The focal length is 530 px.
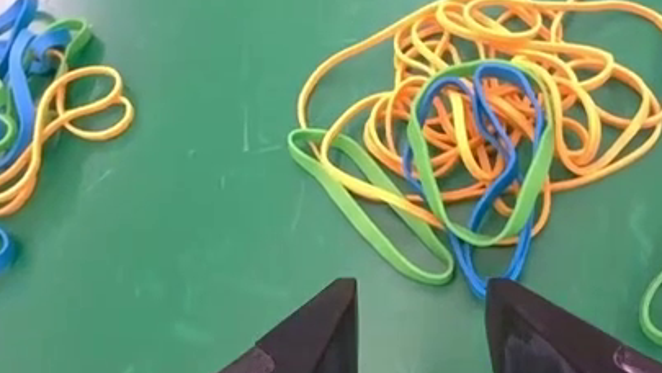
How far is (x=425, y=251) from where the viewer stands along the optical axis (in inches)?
6.85

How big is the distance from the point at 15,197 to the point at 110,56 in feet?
0.265

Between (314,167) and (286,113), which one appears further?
(286,113)

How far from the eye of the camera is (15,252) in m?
0.217

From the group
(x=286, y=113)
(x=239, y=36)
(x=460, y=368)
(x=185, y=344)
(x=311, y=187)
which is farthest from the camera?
(x=239, y=36)

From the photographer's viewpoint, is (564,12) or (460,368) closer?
(460,368)

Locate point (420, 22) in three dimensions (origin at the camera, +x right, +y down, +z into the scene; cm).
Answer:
(3.7, -6.6, 21.5)

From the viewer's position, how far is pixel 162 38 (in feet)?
0.865

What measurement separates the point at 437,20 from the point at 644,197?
10.1cm

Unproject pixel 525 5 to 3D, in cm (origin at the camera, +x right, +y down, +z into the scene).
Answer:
(7.7, -7.1, 20.7)

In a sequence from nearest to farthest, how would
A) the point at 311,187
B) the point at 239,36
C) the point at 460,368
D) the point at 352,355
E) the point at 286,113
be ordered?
the point at 352,355 → the point at 460,368 → the point at 311,187 → the point at 286,113 → the point at 239,36

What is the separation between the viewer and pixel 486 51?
20.0 centimetres

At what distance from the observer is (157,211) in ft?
0.690

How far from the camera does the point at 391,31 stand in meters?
0.215

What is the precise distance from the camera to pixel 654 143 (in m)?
0.174

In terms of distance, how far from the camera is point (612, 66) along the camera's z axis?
0.176m

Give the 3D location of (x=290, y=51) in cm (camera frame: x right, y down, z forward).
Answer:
(-1.7, -5.9, 23.8)

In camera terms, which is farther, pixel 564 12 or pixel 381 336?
pixel 564 12

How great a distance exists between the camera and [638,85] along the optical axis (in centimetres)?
18.2

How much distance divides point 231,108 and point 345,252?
8.7 centimetres

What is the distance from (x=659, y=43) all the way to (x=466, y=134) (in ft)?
0.301

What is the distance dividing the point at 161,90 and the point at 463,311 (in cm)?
16.5

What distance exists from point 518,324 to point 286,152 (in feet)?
0.461
